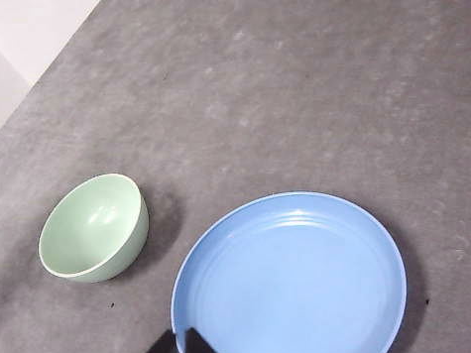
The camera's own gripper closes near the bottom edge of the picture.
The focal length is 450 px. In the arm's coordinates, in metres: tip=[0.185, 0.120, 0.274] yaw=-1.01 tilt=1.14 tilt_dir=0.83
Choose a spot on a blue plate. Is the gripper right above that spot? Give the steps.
Blue plate: pixel (291, 287)
Where the gripper would land: below the image
Gap right in the image: about -0.022 m
Gap up in the image: about 0.165 m
Image right, in the arm's axes = (cos(yaw), sin(yaw)) = (cos(-1.01), sin(-1.01)) = (0.532, -0.847)
Image up, in the arm's axes = (-sin(yaw), cos(yaw)) = (0.847, 0.532)
Move = gap right * image right + gap up * image up = -0.022 * (0.532, -0.847) + 0.165 * (0.847, 0.532) = (0.128, 0.106) m
New position = tip + move = (0.185, 0.120) + (0.128, 0.106) = (0.313, 0.226) m
Length of the move = sqrt(0.128^2 + 0.106^2) = 0.166 m
Lined up (within 0.02 m)? 0.166 >= 0.02, so no
